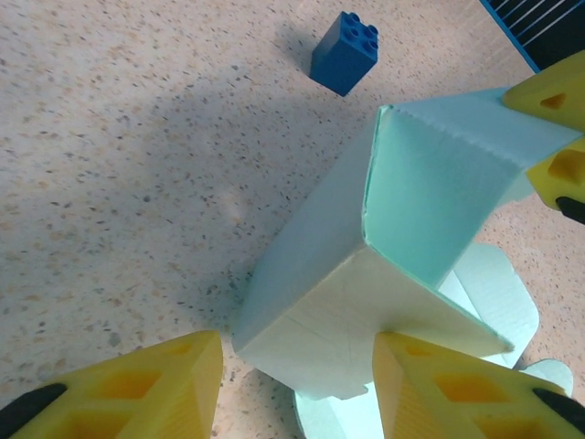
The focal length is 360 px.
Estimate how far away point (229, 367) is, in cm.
15.6
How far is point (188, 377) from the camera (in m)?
0.068
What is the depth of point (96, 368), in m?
0.070
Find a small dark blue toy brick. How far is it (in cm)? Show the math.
Pixel: (345, 54)
Edges: (324, 85), (367, 26)
Span in the image = √((367 - 324)² + (85 - 26)²) = 73 px
Physical span ≈ 4.9 cm
Distance from the camera = focal length × physical span / span in the image = 360 × 4.9 / 73 = 24.2 cm
